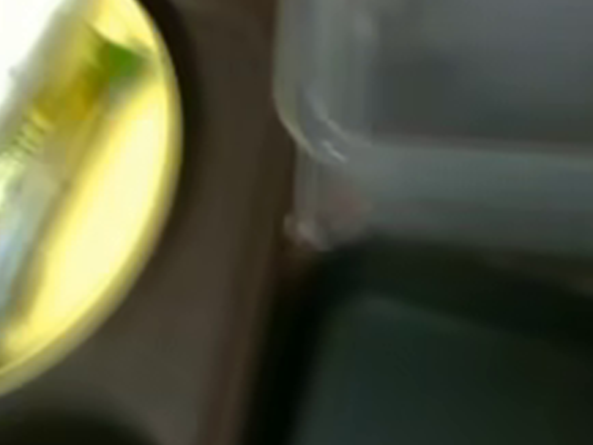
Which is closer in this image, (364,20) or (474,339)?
(474,339)

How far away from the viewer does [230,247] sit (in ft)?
1.025

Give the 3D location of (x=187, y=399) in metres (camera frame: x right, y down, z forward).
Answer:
(-0.037, 0.058, 0.299)

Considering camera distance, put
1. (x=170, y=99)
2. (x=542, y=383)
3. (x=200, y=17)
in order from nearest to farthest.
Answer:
(x=542, y=383) → (x=170, y=99) → (x=200, y=17)

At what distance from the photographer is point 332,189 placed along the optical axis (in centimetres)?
30.8

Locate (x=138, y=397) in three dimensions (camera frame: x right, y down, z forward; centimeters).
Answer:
(-5.4, 5.8, 30.1)

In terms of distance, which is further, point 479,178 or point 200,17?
point 200,17

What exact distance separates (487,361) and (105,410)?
12.6cm

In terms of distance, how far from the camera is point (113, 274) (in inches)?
11.84

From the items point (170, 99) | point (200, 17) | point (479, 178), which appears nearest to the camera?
point (479, 178)

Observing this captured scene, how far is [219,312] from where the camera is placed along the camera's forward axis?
306 mm

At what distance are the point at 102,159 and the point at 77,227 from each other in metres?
0.027

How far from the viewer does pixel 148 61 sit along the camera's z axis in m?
0.321

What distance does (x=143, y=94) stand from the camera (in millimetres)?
321

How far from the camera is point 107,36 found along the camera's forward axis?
0.323m

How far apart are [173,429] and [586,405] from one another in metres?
0.128

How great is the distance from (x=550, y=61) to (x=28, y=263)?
0.645 feet

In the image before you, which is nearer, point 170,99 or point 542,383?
point 542,383

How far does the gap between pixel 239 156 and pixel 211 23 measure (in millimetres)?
57

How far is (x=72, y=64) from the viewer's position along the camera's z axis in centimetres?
31.2

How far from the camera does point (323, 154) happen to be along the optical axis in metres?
0.213

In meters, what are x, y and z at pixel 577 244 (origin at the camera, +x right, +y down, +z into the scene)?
(0.088, 0.006, 0.296)

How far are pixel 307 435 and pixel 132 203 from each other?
0.320 feet
